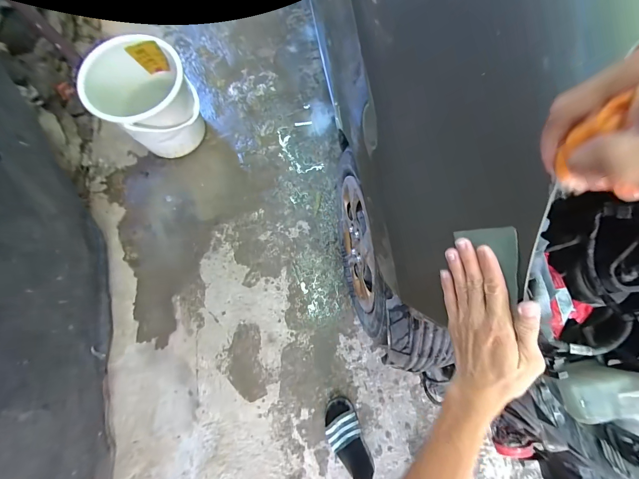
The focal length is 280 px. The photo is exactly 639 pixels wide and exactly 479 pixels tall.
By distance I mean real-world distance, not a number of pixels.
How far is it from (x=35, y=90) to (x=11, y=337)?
92.3 cm

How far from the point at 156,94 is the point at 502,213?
4.346 feet

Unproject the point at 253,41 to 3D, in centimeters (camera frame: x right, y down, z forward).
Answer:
(-31.7, -94.9, 133.2)

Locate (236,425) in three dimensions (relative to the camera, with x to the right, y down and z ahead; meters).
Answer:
(-0.286, 0.639, 0.951)

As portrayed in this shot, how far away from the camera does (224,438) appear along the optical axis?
0.945m

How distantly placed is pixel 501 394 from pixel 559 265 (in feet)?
0.988

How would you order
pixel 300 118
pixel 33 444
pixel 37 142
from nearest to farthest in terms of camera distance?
pixel 33 444 < pixel 37 142 < pixel 300 118

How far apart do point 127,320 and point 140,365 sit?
0.575 feet

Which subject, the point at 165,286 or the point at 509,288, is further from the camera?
the point at 165,286

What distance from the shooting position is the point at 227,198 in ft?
3.798

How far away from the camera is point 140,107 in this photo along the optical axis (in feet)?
3.589

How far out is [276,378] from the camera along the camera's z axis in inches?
38.59

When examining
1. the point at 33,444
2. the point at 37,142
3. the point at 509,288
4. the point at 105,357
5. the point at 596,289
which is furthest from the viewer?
the point at 105,357

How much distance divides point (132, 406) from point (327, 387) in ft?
2.196

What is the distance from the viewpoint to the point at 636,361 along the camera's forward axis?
1.872 ft

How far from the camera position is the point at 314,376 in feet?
3.175

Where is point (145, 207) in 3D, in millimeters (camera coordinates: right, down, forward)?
(-718, -132, 1147)

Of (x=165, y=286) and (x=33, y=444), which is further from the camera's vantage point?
(x=165, y=286)

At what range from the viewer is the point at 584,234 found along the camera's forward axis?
43.7 cm

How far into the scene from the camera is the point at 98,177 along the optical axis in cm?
120.8

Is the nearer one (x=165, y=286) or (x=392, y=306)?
(x=392, y=306)

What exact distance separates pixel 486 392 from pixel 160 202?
1.233 meters

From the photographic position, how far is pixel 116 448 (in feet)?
3.041
